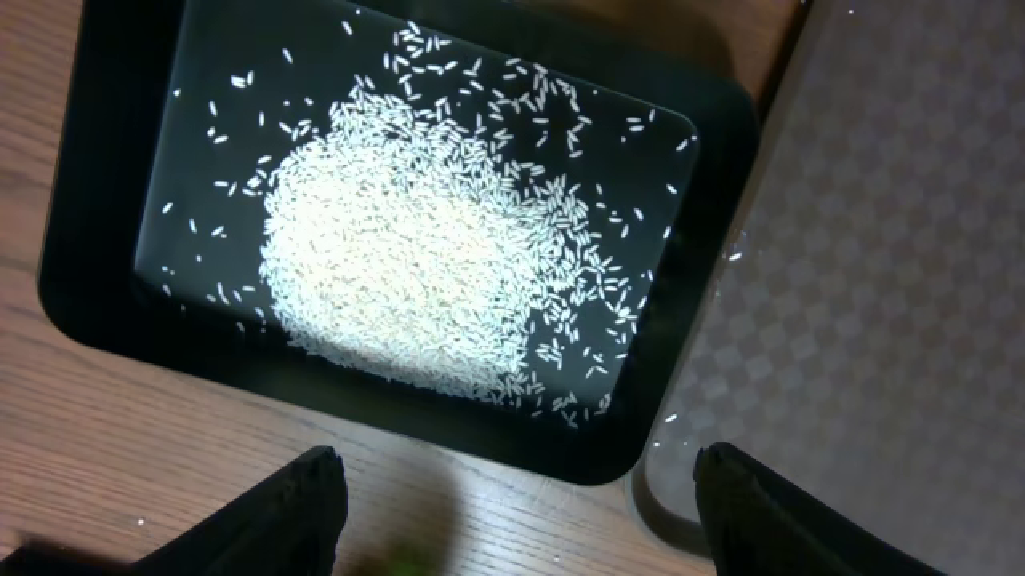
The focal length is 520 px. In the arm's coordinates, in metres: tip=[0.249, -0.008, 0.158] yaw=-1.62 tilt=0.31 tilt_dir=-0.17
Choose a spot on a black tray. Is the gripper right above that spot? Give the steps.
Black tray: pixel (104, 306)
Going straight down, the gripper lands at: (501, 307)
Gap right in the picture: about -0.185 m
Gap up in the picture: about 0.003 m
Picture right, in the arm's axes = (cos(yaw), sin(yaw)) = (cos(-1.62), sin(-1.62)) = (-0.049, -0.999)
Picture up, in the arm's axes = (-sin(yaw), cos(yaw)) = (0.999, -0.049)
Move = gap right * picture right + gap up * picture up = -0.185 * (-0.049, -0.999) + 0.003 * (0.999, -0.049) = (0.012, 0.185) m
New position = tip + move = (0.249, -0.008) + (0.012, 0.185) = (0.261, 0.177) m
Distance to move = sqrt(0.012^2 + 0.185^2) = 0.185 m
Lined up (within 0.02 m)? 0.185 >= 0.02, so no
